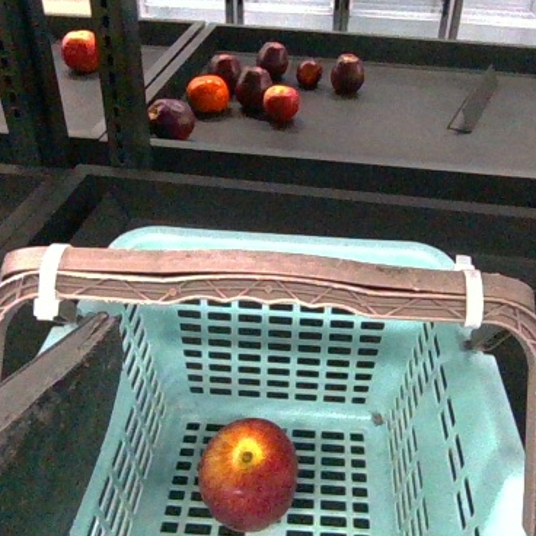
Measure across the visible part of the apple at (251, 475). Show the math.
True span ≈ 7.6 cm
Edges: (198, 475), (297, 475)
Span in the image = 297 − 198 = 99 px
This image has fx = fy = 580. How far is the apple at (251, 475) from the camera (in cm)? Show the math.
Distance = focal length × true span ÷ span in the image = 580 × 7.6 ÷ 99 = 44.5 cm
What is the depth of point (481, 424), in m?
0.336
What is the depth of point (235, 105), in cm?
126.6
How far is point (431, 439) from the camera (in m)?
0.410
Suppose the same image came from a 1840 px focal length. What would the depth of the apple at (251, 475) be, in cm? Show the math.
Distance = focal length × true span ÷ span in the image = 1840 × 7.6 ÷ 99 = 141.3 cm
